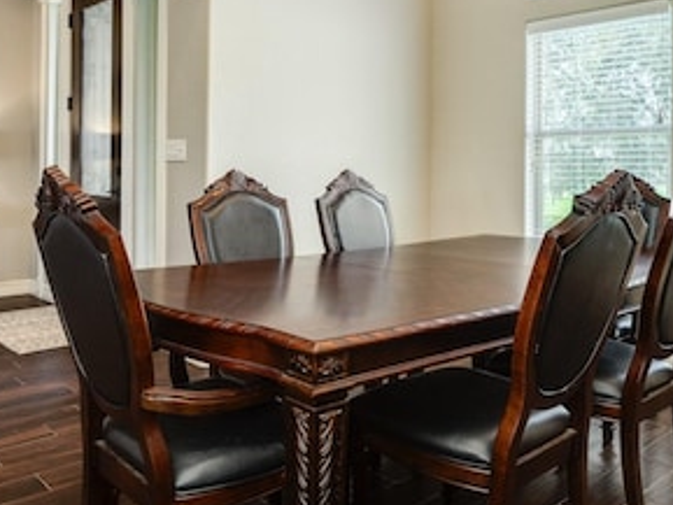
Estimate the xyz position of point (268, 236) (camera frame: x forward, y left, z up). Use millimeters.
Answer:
(2821, 287, 79)

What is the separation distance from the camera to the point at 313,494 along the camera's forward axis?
152 cm

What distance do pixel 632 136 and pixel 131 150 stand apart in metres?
3.24

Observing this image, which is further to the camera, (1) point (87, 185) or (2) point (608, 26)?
(1) point (87, 185)

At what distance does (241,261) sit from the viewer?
2.61 m

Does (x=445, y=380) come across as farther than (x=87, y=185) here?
No

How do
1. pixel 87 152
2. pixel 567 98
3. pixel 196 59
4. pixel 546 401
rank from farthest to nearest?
pixel 87 152, pixel 567 98, pixel 196 59, pixel 546 401

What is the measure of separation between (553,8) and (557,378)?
10.7 ft

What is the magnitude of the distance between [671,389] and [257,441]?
1451mm

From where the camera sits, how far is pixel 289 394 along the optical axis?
1489mm

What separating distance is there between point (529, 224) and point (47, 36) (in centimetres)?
420

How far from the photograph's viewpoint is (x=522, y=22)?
443 centimetres

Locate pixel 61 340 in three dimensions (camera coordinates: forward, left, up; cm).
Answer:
(434, 177, -55)

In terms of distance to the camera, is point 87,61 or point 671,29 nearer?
point 671,29

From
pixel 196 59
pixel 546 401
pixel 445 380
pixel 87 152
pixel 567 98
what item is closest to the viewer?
pixel 546 401

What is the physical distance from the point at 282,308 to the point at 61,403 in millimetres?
2004

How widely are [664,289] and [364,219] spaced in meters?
1.41

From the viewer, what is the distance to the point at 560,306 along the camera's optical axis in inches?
65.5

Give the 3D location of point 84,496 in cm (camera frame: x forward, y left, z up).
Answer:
(180, 65, -62)

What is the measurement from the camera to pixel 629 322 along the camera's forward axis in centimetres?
327

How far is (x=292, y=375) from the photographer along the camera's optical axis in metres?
1.47

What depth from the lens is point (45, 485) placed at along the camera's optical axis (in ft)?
8.10

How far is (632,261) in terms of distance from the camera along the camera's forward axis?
1.91 metres
